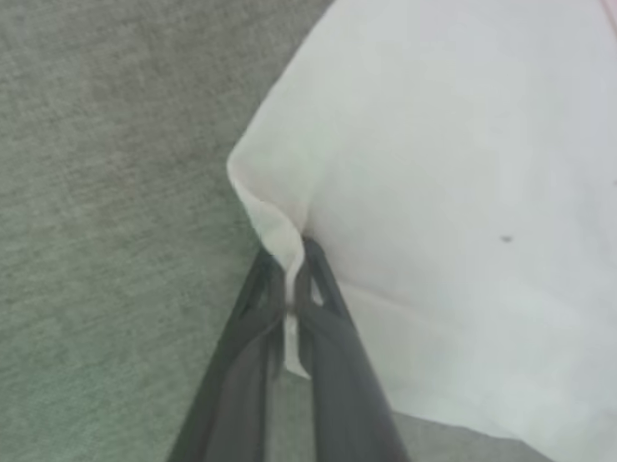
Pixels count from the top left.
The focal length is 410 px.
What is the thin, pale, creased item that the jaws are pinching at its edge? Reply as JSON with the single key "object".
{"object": "cloth"}
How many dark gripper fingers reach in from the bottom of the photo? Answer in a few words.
Two fingers
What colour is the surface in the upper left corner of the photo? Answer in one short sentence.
The surface is greyish green.
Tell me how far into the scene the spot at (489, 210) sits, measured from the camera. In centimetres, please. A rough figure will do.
10 centimetres
